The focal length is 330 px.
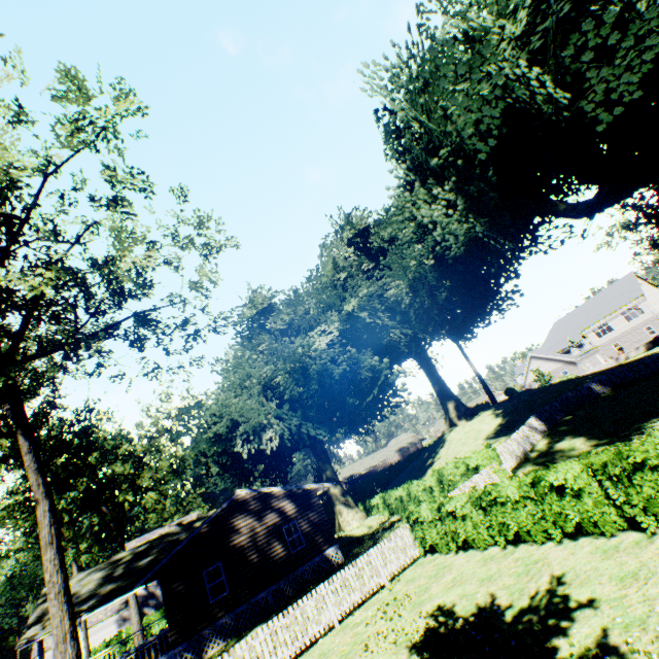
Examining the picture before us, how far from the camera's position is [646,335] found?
174ft

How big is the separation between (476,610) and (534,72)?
14262mm

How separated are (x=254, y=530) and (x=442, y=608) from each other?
1454cm

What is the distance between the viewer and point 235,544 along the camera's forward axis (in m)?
19.9

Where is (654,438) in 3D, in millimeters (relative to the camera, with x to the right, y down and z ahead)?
(7911, 2645, 8023)

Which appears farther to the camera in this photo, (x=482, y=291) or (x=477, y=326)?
(x=477, y=326)

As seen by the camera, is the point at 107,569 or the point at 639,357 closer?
the point at 107,569

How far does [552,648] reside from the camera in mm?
5996

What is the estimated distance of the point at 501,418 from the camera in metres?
32.3

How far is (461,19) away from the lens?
21078 mm

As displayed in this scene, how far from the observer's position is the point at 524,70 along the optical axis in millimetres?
9125

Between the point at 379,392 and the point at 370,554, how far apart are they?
17.2m

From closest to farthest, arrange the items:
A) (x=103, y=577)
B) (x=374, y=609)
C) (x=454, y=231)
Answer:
(x=374, y=609) < (x=454, y=231) < (x=103, y=577)

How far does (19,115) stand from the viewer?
1122 cm

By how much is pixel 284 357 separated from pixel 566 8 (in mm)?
23273

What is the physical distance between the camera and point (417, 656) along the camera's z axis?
25.6ft

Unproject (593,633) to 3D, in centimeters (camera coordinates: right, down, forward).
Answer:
(467, 539, 583)

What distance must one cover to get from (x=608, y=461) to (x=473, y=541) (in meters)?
6.34

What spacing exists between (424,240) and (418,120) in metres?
9.63

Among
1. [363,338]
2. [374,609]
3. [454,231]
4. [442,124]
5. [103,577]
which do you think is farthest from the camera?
[363,338]

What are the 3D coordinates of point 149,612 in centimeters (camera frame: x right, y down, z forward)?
(-2418, 3804, 4434)

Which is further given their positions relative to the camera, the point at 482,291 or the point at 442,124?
the point at 482,291

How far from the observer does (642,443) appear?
320 inches
